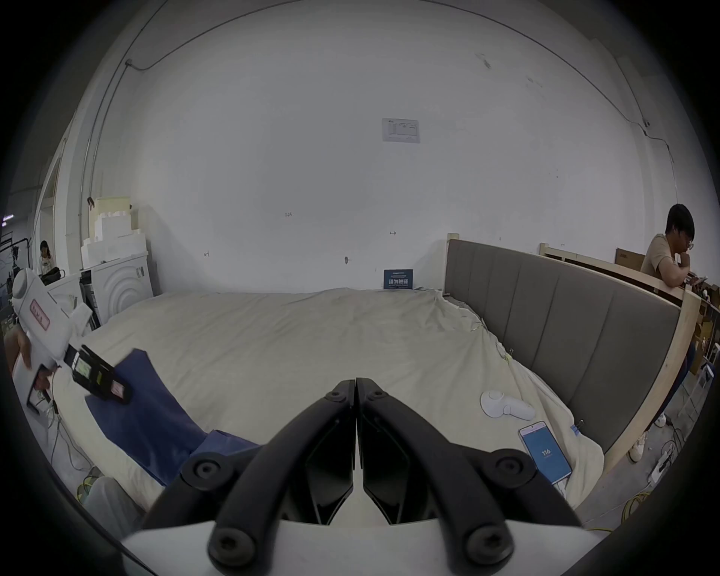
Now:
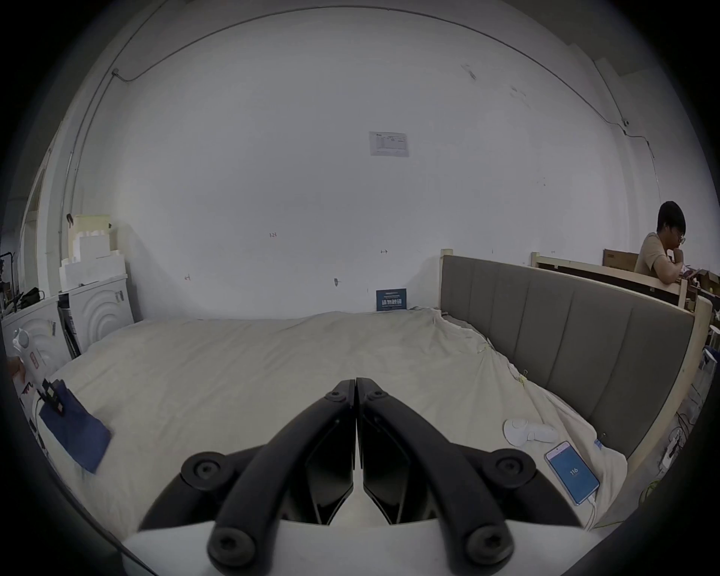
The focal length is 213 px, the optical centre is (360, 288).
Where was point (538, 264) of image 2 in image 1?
[545, 255]
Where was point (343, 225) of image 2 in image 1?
[354, 207]
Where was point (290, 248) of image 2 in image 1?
[304, 227]
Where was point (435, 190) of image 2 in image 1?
[445, 176]
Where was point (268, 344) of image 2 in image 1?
[279, 313]
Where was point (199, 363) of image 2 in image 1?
[216, 329]
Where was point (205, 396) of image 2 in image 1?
[219, 354]
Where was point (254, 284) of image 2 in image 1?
[270, 260]
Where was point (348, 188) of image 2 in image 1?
[360, 172]
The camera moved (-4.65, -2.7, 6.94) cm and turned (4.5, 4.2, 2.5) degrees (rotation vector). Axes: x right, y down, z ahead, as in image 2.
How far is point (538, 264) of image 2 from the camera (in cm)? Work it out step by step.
Match in image 1: (545, 255)
Lens distortion: too large to triangulate
Depth ≈ 121.2 cm
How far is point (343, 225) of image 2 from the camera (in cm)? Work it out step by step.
Match in image 1: (354, 207)
Lens distortion: small
Without the rotation = (354, 207) rotated by (-4.5, -4.2, -2.5) degrees = (336, 226)
Parallax in x = 336 - 343 = -7 px, too small to triangulate
Depth ≈ 111.5 cm
